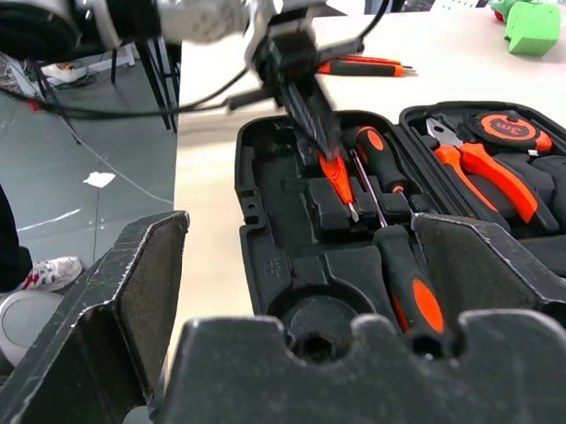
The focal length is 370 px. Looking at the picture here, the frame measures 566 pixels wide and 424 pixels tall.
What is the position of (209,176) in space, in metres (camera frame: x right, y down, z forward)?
(-0.062, -0.030, 0.310)

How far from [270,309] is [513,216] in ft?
0.61

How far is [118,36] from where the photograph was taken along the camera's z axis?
0.29 meters

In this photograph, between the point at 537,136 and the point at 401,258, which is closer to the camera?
the point at 401,258

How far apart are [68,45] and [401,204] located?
0.27 metres

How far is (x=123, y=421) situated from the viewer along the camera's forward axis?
0.06 metres

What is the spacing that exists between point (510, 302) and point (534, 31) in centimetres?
58.7

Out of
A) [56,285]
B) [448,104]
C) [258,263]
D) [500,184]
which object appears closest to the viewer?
[258,263]

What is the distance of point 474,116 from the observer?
13.23 inches

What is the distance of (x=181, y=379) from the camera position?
0.04 metres

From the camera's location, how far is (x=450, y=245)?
3.28 inches

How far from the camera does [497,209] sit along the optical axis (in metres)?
0.26

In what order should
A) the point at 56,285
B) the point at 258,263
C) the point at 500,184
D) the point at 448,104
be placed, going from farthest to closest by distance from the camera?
the point at 56,285 > the point at 448,104 > the point at 500,184 > the point at 258,263

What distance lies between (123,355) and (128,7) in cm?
29.5

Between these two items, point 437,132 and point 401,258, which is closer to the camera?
point 401,258

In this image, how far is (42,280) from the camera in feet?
3.53

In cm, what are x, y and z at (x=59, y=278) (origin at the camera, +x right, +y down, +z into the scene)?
(-68.9, 20.5, 110.6)

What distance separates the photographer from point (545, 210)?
24.7 cm

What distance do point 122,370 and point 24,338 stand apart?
0.35 m

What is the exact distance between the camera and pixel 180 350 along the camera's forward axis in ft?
0.15

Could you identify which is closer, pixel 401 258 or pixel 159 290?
pixel 159 290

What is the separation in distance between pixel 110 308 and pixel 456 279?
0.230 ft

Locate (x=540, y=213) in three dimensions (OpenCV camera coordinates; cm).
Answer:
(17.4, 0.1, 24.5)
